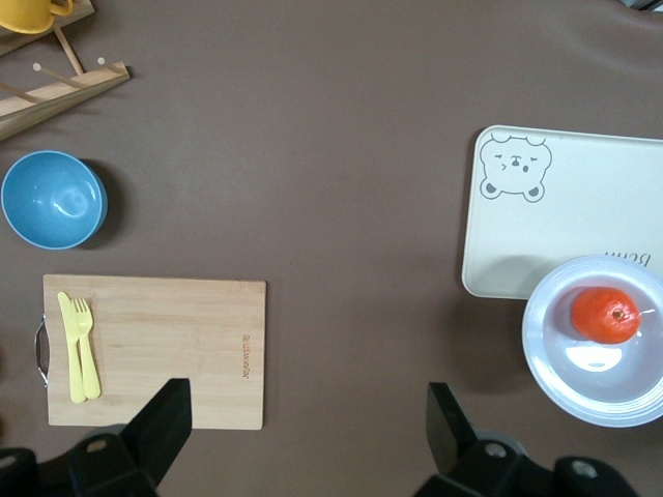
### Find the depth of the surface at (136, 184). Use cm.
About 59.9 cm from the camera.

### Please report the distance between the lens and the orange at (606, 316). Use cm.
The orange at (606, 316) sits about 51.2 cm away.

### Please tell me the depth of the surface at (115, 324) as seen from the camera. Use cm.
Maybe 60.7 cm.

